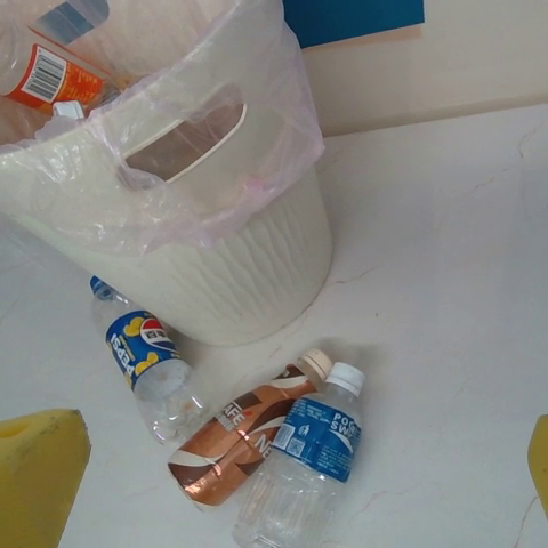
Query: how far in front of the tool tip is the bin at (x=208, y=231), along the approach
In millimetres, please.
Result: 190 millimetres
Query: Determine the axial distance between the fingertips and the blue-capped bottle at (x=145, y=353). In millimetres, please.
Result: 281 millimetres
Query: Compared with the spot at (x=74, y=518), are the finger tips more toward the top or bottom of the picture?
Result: top
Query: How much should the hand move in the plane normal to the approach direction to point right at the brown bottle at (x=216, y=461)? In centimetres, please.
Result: left: 7.1 centimetres, down: 22.3 centimetres
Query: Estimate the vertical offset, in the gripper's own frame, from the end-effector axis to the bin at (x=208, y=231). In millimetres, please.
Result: down: 29 millimetres
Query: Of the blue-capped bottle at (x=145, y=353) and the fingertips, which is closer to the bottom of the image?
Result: the fingertips
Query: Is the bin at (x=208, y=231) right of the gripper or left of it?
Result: left
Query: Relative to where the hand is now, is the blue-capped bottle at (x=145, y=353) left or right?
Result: left
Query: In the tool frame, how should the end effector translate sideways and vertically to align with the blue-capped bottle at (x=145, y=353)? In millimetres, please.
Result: left: 155 millimetres, down: 190 millimetres
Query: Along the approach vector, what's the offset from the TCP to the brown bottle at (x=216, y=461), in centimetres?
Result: 18.3 centimetres
